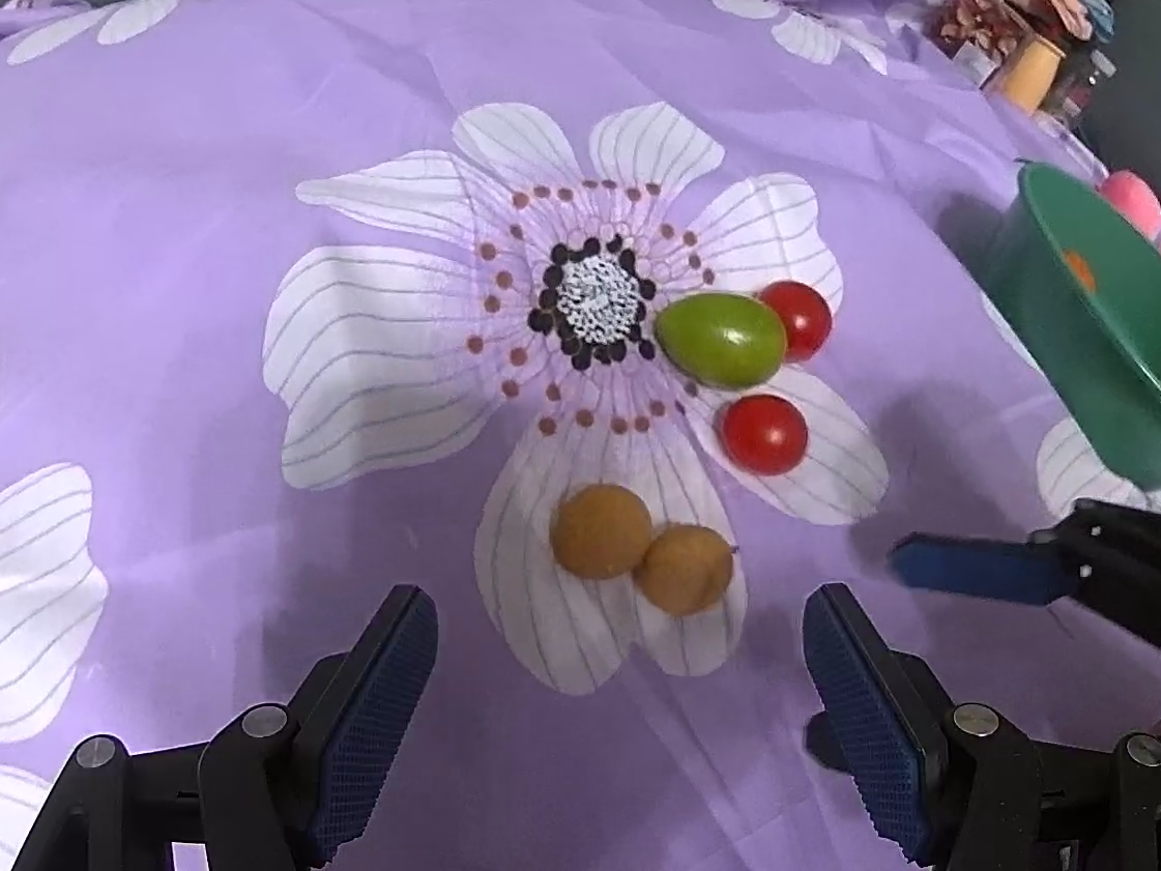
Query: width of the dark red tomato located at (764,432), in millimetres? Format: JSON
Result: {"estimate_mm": 30}
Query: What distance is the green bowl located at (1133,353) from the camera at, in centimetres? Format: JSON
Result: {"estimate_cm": 20.8}
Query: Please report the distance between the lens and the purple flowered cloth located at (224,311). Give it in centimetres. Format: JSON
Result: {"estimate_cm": 17.4}
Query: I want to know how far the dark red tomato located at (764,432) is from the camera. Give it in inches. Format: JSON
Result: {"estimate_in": 8.0}
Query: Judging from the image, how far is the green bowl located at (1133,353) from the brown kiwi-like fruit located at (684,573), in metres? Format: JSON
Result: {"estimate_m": 0.216}
